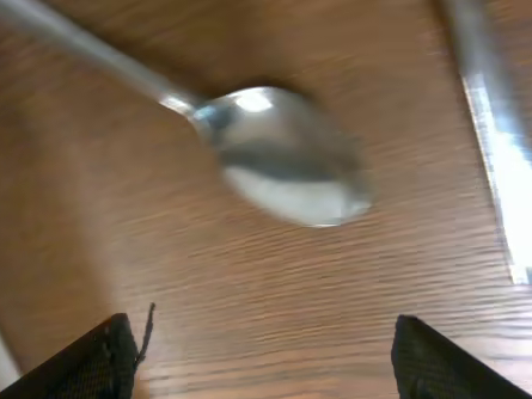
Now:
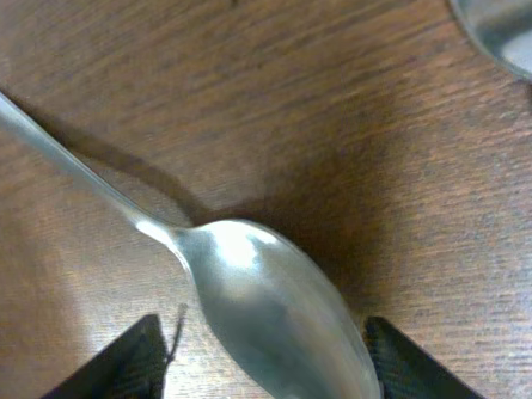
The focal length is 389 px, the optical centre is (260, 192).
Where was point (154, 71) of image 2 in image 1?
out of view
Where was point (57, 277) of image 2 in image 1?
[59, 159]
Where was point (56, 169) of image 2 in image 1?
[60, 56]
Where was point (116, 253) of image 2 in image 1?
[117, 128]
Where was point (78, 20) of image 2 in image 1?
out of view
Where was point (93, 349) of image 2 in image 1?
[93, 222]
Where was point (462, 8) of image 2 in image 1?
out of view
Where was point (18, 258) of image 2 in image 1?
[18, 146]
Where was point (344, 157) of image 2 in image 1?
[307, 26]
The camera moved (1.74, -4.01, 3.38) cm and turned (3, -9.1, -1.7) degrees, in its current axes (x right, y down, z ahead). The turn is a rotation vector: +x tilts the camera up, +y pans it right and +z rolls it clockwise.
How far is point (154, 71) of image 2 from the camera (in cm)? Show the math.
Match in image 1: out of view, so can't triangulate
Depth by eye ≈ 11.0 cm
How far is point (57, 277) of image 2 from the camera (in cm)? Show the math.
Match in image 1: (59, 159)
Lens distortion: small
Without the rotation = (59, 159) rotated by (-3, 9.1, 1.7) degrees = (133, 176)
Shift in y = 176 - 277 = -101 px
Pixels from centre = 176 - 192 = -16 px
Depth = (focal length * move down - pixels from centre * move ahead) / shift = (389 * (-4.01) - (-16) * 3.38) / (-101) = (-1559.89 - (-54.08)) / (-101) = -1505.81 / (-101) = 14.9 cm
